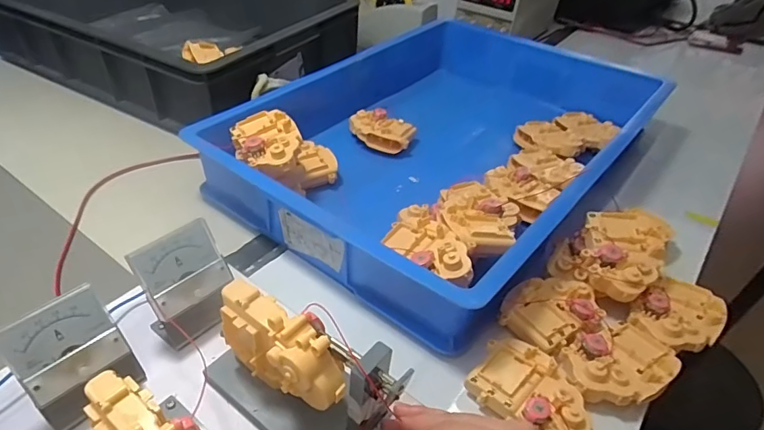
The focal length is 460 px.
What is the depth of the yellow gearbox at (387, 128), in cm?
69.8
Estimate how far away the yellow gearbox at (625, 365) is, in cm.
41.5
